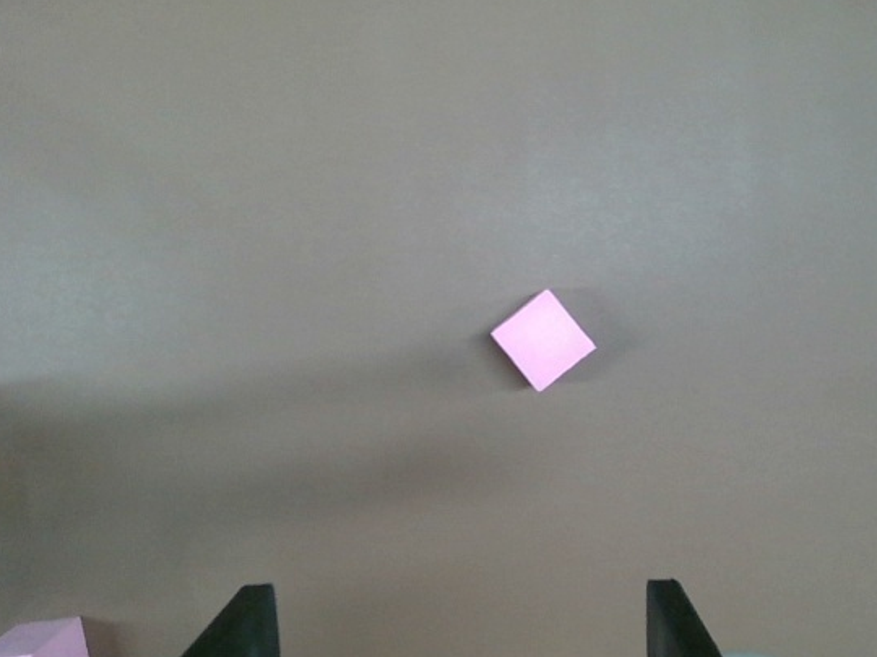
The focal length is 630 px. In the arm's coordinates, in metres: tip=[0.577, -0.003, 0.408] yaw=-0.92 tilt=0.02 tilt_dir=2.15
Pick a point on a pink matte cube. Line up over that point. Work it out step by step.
Pink matte cube: pixel (543, 341)
Going straight down, the gripper lands at: (500, 375)
Gap right in the picture ≈ 0.036 m
Gap up in the picture ≈ 0.036 m
Picture right, in the arm's axes = (cos(yaw), sin(yaw)) = (cos(-0.92), sin(-0.92)) = (0.606, -0.796)
Picture up, in the arm's axes = (-sin(yaw), cos(yaw)) = (0.796, 0.606)
Move = gap right × picture right + gap up × picture up = 0.036 × (0.606, -0.796) + 0.036 × (0.796, 0.606) = (0.050, -0.007) m
New position = tip + move = (0.577, -0.003) + (0.050, -0.007) = (0.627, -0.010) m
Length of the move = √(0.050² + (-0.007)²) = 0.050 m
Lined up before the move (within 0.02 m)? 0.050 ≥ 0.02, so no
